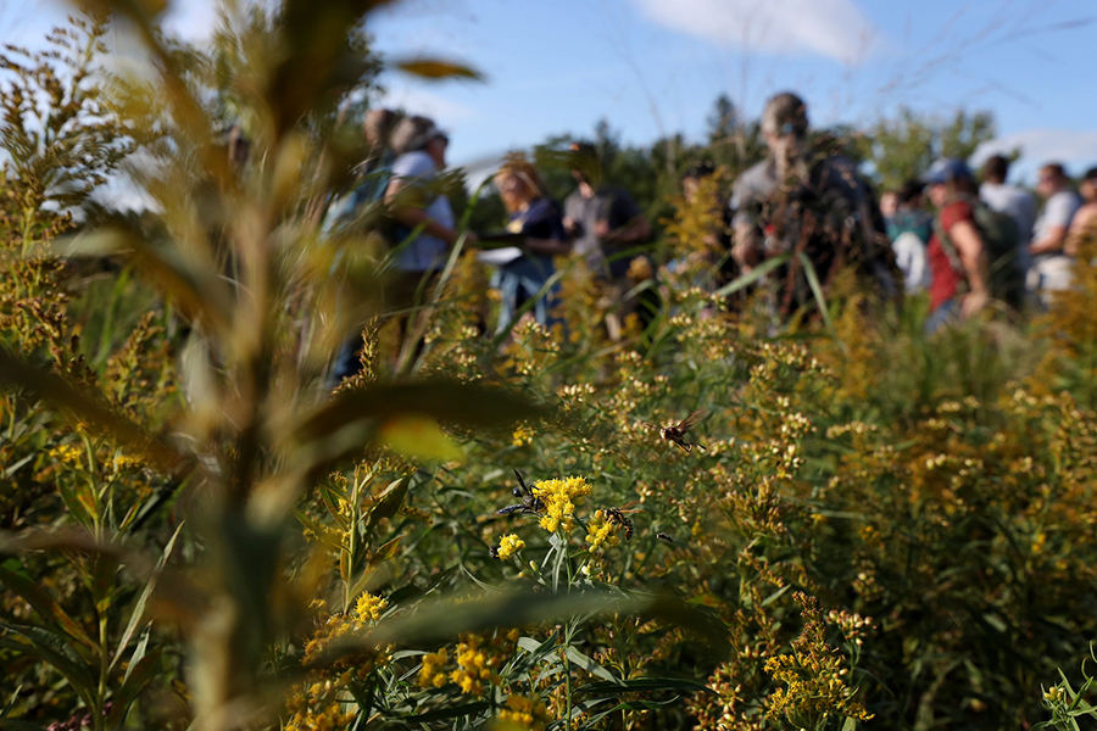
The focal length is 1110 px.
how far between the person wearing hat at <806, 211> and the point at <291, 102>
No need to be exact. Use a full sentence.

Between the person wearing hat at <806, 211> and the point at <291, 102>, the distance is 3.0 m.

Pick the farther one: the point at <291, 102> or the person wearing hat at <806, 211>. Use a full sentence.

Checking the point at <291, 102> against the person wearing hat at <806, 211>, the farther from the camera turns out to be the person wearing hat at <806, 211>.

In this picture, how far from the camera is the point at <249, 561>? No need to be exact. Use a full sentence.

The z-distance from the camera to the point at <249, 561> is 1.8 m.

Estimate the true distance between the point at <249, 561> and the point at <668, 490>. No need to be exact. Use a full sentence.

Measured point to point, the point at <249, 561> and the point at <668, 490> are 1.1 m apart.

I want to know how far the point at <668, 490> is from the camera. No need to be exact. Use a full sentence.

The camera is separated from the point at <668, 490> by 2.7 m.

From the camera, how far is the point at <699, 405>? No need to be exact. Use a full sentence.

The range from the camera to the point at <699, 405> is 3.1 m.

